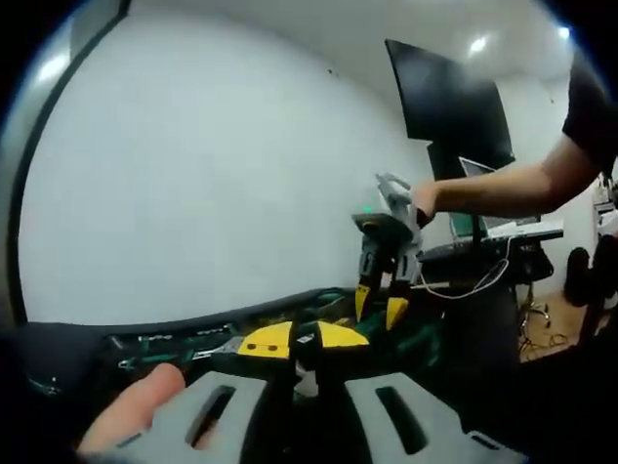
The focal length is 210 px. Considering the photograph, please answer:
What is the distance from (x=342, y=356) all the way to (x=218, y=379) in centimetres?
4.8

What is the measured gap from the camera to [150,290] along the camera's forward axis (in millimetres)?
449

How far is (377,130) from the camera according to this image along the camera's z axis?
4.941ft

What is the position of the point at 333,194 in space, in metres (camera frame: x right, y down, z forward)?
(0.121, -0.185, 1.015)

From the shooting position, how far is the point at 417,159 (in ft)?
6.67

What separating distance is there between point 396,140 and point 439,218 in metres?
1.00

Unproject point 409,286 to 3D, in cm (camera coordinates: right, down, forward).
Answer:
(12.7, 6.9, 23.4)

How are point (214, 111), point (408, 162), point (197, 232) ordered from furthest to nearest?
1. point (408, 162)
2. point (214, 111)
3. point (197, 232)

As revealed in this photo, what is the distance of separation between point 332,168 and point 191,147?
69.9cm

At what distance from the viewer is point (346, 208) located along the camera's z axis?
105.6 cm

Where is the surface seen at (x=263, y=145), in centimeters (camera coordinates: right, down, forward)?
(-19.3, -36.4, 80.0)

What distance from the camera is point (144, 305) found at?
0.43 meters

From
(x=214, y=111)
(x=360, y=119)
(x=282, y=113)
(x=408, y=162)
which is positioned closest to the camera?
(x=214, y=111)

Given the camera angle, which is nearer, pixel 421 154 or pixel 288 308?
pixel 288 308

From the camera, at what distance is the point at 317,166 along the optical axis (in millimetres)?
981

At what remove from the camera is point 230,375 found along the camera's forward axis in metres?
0.06

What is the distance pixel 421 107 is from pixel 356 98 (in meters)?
1.24

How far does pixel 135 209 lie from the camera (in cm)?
45.1

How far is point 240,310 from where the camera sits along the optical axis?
0.58 m

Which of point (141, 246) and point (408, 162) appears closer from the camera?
point (141, 246)

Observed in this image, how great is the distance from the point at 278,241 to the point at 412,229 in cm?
59.3

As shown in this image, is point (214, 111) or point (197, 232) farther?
point (214, 111)

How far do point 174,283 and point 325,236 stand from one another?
0.65 meters
